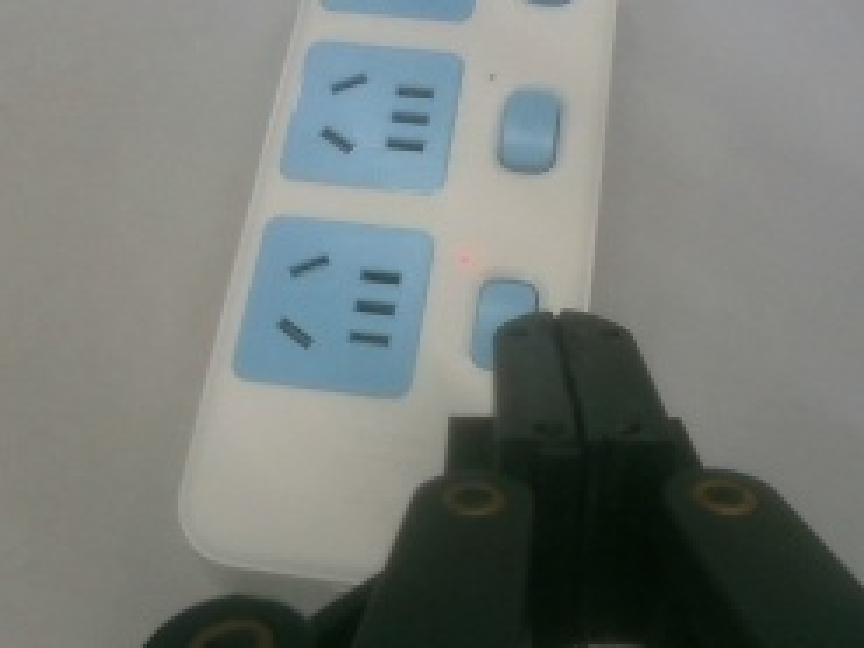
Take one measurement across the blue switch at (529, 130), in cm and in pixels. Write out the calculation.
True span: about 1.1 cm
Opposite edges: (501, 127), (556, 134)
Span in pixels = sqrt((556 - 501)^2 + (134 - 127)^2) = 55 px
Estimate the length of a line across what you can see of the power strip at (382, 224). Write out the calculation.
True span: about 6.9 cm
Opposite edges: (255, 193), (588, 274)
Span in pixels = sqrt((588 - 255)^2 + (274 - 193)^2) = 343 px
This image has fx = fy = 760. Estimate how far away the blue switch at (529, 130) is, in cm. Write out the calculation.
Distance from the camera = focal length * true span / span in pixels = 760 * 1.1 / 55 = 15.2 cm
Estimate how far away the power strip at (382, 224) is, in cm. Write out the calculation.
Distance from the camera = focal length * true span / span in pixels = 760 * 6.9 / 343 = 15.3 cm
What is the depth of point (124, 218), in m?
0.185
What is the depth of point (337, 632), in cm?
6.4
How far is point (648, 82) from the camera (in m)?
0.194
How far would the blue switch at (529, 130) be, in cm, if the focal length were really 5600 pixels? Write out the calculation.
Distance from the camera = focal length * true span / span in pixels = 5600 * 1.1 / 55 = 112.0 cm
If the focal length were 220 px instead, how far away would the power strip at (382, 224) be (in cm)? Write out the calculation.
Distance from the camera = focal length * true span / span in pixels = 220 * 6.9 / 343 = 4.4 cm
